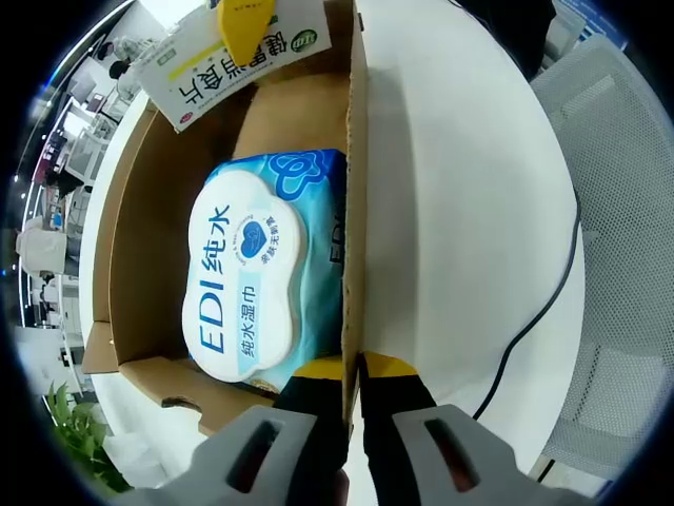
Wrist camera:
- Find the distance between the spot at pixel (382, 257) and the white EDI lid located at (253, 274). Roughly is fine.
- That's roughly 8 centimeters.
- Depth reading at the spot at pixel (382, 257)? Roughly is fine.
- Approximately 14 centimeters.
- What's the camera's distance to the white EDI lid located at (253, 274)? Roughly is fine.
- About 9 centimeters from the camera.
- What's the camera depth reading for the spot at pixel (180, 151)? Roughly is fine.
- Roughly 13 centimeters from the viewpoint.
